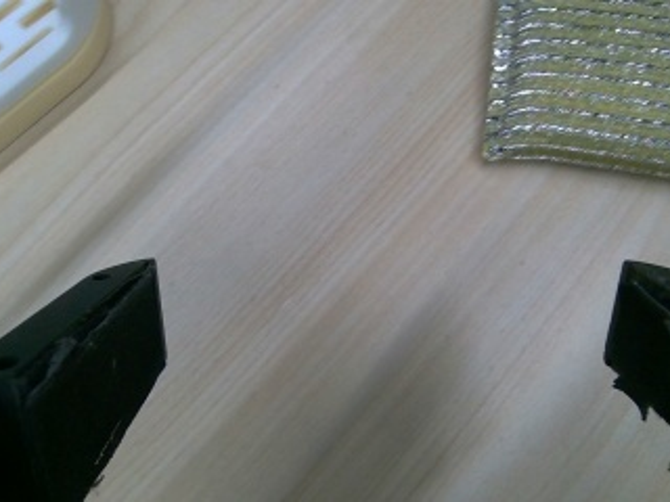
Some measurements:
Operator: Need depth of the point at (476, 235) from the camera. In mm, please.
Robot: 149 mm
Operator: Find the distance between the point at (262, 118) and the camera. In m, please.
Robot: 0.158 m
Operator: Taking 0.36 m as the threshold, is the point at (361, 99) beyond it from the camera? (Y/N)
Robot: N
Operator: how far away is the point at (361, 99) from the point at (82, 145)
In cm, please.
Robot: 9.8 cm
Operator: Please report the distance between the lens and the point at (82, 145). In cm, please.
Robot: 15.6 cm
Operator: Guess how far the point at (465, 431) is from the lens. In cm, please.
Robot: 13.6 cm
